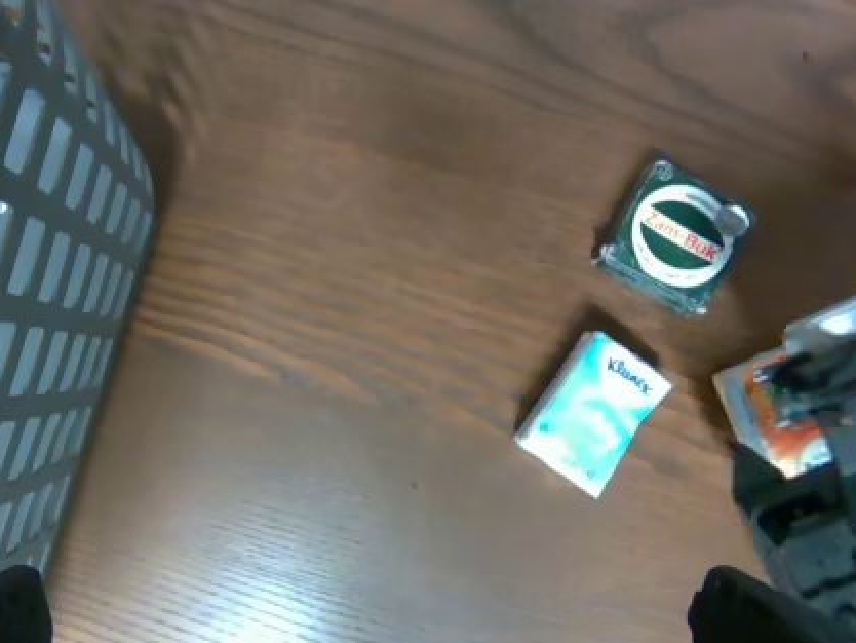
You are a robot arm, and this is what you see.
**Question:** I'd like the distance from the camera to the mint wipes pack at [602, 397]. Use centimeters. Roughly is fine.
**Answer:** Somewhere near 35 cm.

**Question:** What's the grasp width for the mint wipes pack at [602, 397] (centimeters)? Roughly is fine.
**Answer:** About 5 cm.

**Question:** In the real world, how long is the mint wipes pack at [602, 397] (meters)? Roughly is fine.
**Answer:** 0.07 m end to end.

